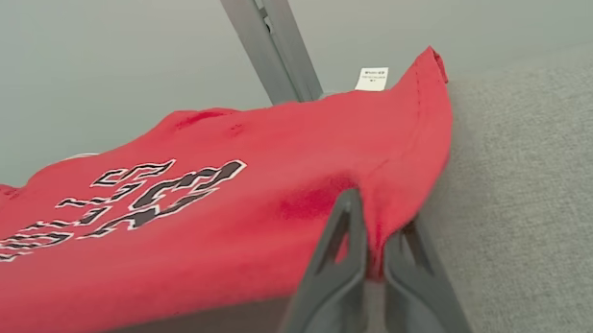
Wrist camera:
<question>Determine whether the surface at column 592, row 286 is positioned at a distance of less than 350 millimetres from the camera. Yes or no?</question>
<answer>yes</answer>
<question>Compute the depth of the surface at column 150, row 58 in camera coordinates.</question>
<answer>approx. 658 millimetres</answer>
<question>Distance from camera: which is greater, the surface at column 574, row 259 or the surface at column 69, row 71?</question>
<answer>the surface at column 69, row 71</answer>
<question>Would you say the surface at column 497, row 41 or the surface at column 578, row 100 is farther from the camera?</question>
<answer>the surface at column 497, row 41</answer>
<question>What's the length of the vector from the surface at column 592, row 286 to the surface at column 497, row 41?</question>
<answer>approx. 497 millimetres</answer>
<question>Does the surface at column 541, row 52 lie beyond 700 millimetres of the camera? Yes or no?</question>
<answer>no</answer>
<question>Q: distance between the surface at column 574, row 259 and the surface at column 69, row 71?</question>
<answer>approx. 678 millimetres</answer>
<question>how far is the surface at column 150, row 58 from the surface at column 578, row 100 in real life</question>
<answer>approx. 548 millimetres</answer>
